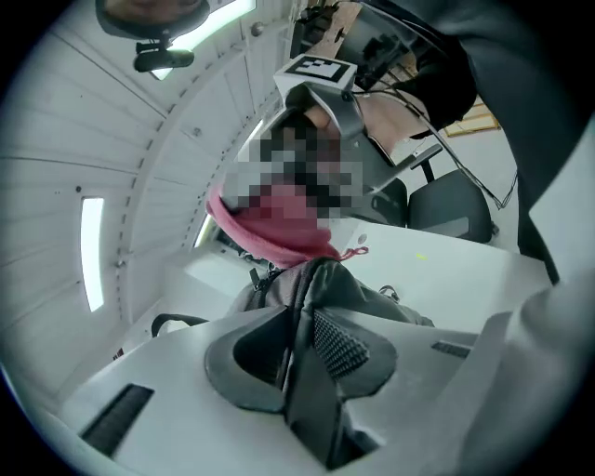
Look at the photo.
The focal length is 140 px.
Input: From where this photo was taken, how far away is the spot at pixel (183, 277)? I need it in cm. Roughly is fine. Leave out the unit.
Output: 263
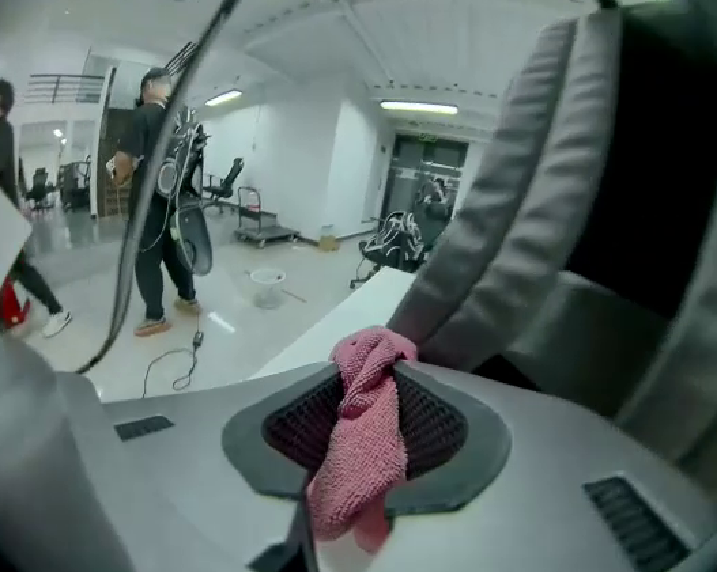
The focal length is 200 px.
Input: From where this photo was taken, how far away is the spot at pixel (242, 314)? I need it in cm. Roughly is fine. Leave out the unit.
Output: 156
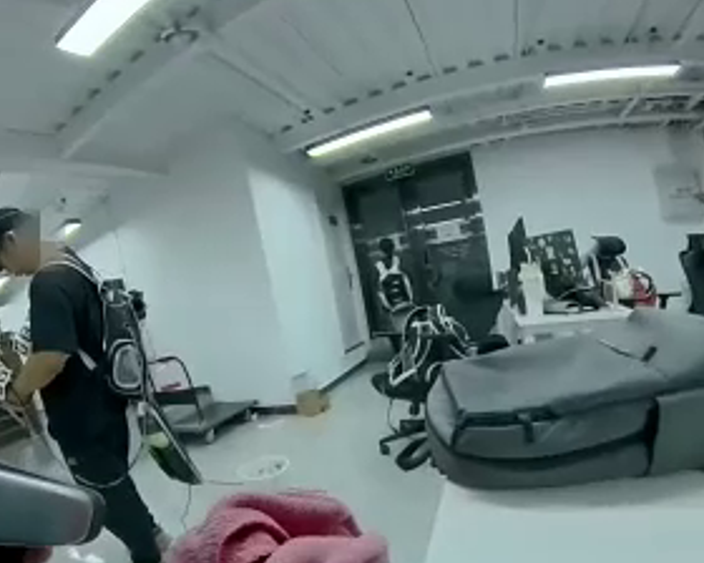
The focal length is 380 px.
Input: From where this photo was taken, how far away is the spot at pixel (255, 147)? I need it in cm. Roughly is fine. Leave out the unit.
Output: 396
